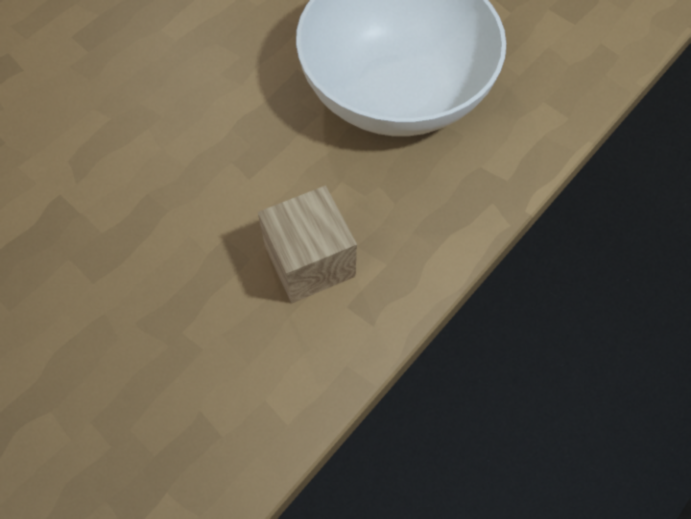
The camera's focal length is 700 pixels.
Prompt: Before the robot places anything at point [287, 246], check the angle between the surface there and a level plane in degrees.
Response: 0°

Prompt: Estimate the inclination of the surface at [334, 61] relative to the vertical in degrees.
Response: 51°

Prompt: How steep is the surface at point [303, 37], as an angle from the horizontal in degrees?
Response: 75°

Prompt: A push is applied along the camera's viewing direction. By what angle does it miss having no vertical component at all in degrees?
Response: 64°

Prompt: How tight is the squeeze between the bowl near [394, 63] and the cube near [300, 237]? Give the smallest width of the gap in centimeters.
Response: 6 cm

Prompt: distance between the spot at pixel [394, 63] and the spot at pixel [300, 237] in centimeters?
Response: 21 cm

